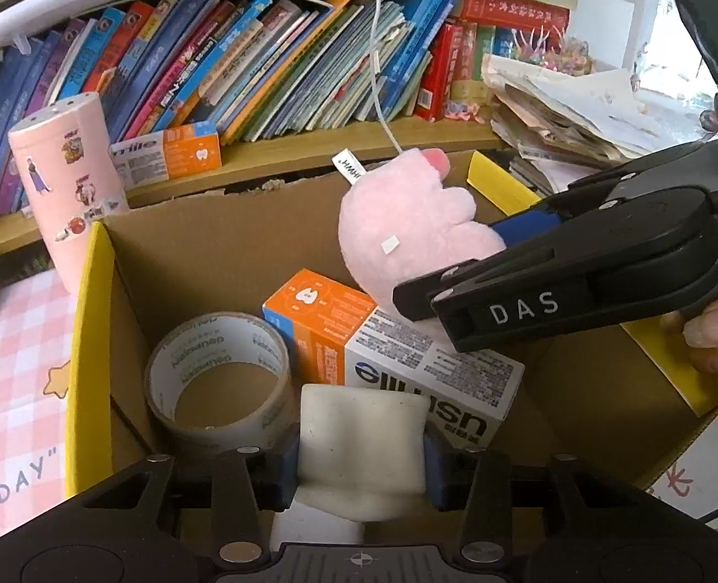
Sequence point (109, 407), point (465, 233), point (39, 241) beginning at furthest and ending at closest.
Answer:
point (39, 241) → point (465, 233) → point (109, 407)

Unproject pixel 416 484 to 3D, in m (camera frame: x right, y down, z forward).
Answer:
(0.018, 0.061, 0.120)

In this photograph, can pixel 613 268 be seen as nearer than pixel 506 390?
Yes

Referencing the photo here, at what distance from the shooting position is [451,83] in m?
0.502

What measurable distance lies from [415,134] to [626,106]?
34.1 centimetres

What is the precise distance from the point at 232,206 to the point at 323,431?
139 mm

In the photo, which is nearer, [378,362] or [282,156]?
[378,362]

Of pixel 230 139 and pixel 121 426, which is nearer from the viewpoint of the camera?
pixel 121 426

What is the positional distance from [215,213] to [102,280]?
7.2 centimetres

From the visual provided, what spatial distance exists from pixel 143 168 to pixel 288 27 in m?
0.215

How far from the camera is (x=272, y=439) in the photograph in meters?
0.205

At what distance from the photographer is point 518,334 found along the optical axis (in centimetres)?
11.5

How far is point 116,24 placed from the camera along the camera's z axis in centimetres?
30.0

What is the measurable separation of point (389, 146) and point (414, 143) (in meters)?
0.035

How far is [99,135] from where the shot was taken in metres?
0.257

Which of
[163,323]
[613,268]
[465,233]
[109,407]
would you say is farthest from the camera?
[163,323]

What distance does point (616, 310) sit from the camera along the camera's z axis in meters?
0.090

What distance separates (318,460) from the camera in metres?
0.124

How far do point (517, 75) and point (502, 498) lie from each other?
0.575 metres

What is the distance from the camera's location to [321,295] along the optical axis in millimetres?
238

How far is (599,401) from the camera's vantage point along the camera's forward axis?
19.3 centimetres

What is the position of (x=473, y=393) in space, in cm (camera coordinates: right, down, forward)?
(5.6, 4.9, 19.1)

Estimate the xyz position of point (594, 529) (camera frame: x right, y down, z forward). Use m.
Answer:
(0.042, 0.041, 0.055)
